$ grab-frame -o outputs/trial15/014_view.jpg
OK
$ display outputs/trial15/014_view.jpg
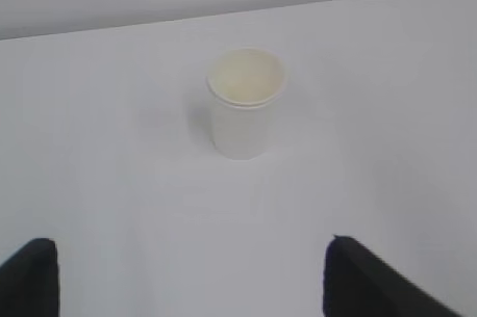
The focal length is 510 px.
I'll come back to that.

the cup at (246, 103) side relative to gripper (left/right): right
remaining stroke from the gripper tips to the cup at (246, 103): 303mm
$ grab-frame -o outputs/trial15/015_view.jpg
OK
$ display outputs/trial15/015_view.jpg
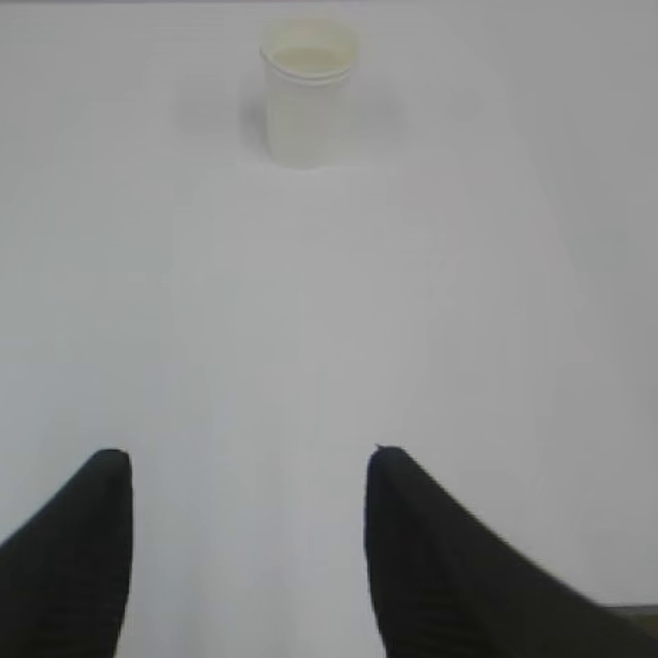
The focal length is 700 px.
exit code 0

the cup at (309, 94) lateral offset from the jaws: right by 45mm
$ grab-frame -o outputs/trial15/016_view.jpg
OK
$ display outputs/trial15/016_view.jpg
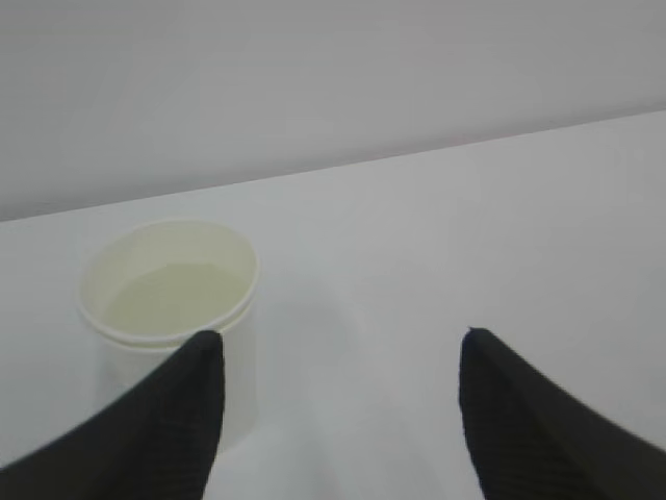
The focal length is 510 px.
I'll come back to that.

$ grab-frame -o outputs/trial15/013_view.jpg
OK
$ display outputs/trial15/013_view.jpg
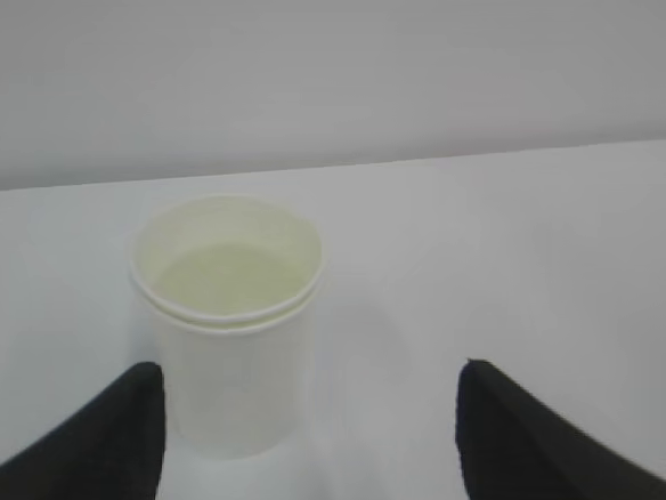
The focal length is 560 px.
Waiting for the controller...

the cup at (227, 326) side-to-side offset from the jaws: left by 25mm
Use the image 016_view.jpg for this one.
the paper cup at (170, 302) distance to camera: 217mm
